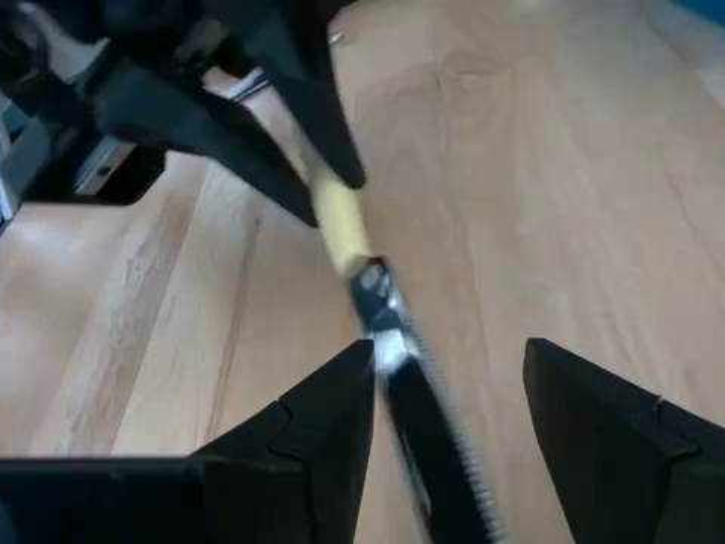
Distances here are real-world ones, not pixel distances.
Next, the distance between the spot at <467, 115> and the spot at <333, 473>. Answer: Around 18.3 cm.
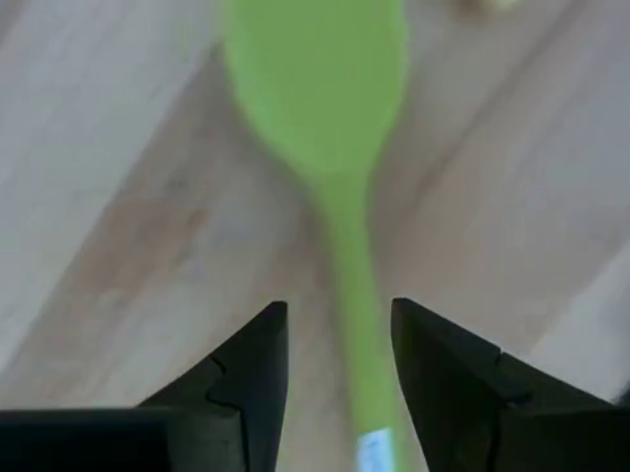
Next, the distance between the lime-green spoon at <326, 93> and the spot at <452, 417>. Answer: Around 7.6 cm.
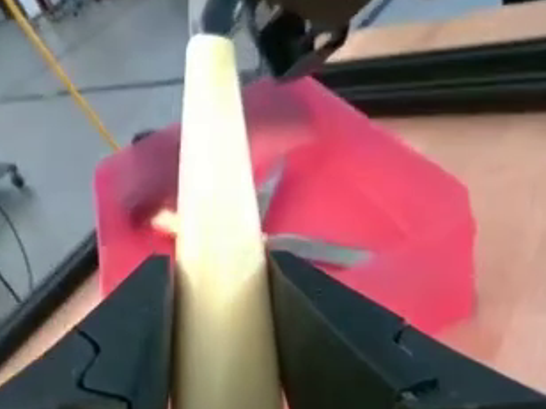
Next, the distance between the spot at <50, 169> and the cream handle at <213, 266>. Answer: Around 330.1 cm.
